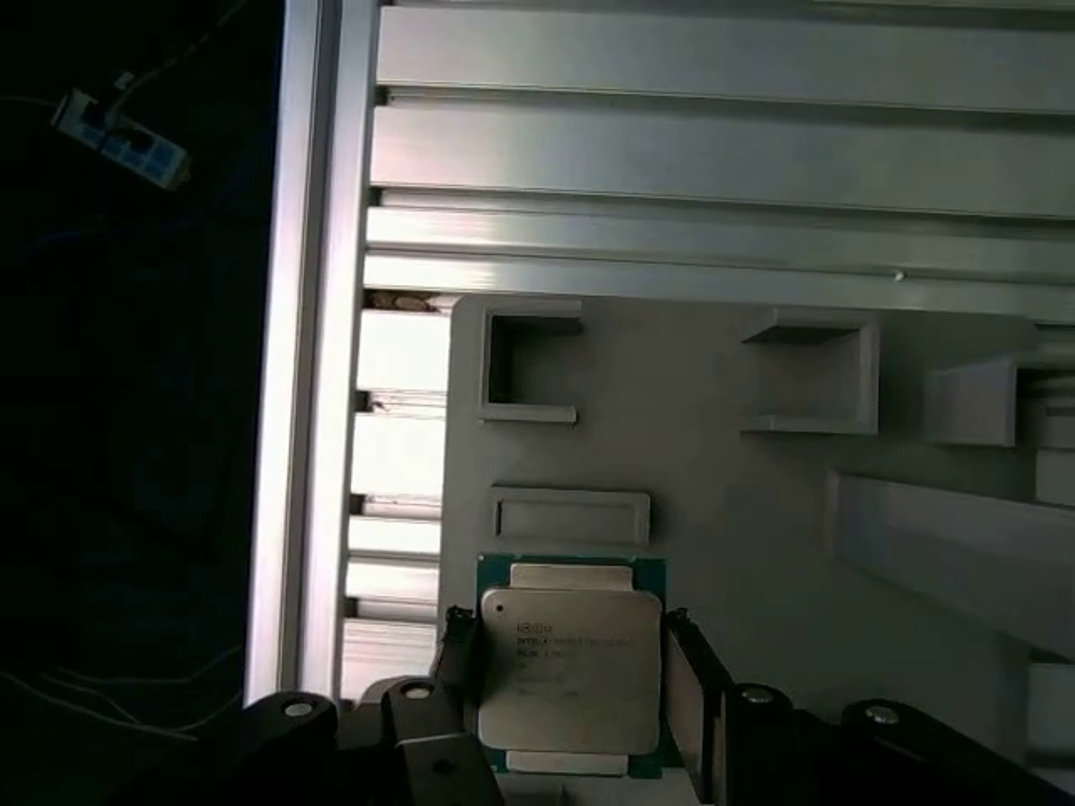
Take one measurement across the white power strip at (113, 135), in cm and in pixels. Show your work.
Physical size ≈ 24.8 cm
Endpoints: (61, 106), (185, 176)
Size in pixels = √((185 - 61)² + (176 - 106)²) = 142 px
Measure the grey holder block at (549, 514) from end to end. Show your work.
Physical size ≈ 5.5 cm
Endpoints: (493, 512), (649, 520)
Size in pixels = √((649 - 493)² + (520 - 512)²) = 156 px
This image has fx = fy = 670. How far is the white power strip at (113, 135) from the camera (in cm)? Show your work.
Distance = focal length × physical size / size in pixels = 670 × 24.8 / 142 = 117.0 cm
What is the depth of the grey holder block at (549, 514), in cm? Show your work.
Distance = focal length × physical size / size in pixels = 670 × 5.5 / 156 = 23.6 cm
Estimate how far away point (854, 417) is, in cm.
21.1
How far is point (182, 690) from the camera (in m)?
1.117
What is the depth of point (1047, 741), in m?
0.247
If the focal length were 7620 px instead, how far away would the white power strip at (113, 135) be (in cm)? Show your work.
Distance = focal length × physical size / size in pixels = 7620 × 24.8 / 142 = 1330.8 cm
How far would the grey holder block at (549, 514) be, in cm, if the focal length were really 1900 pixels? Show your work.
Distance = focal length × physical size / size in pixels = 1900 × 5.5 / 156 = 67.0 cm
